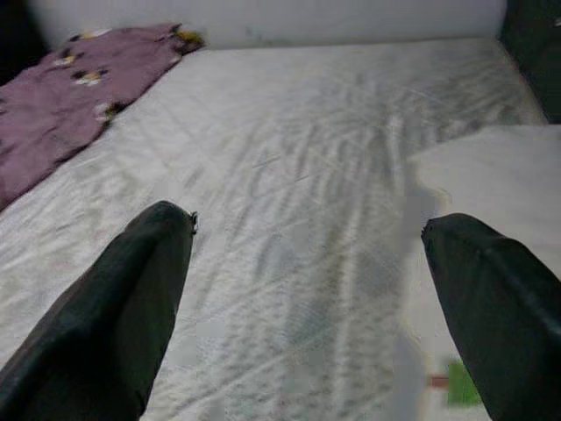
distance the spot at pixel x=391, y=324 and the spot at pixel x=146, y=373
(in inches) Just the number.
17.7
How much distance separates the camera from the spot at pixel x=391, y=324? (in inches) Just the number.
18.5
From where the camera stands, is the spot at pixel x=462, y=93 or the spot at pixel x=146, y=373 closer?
spot at pixel x=146, y=373
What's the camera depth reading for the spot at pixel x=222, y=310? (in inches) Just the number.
20.1
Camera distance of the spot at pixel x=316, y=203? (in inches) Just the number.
25.9
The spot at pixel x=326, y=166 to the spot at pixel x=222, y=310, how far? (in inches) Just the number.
14.5
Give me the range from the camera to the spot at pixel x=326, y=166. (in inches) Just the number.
29.0
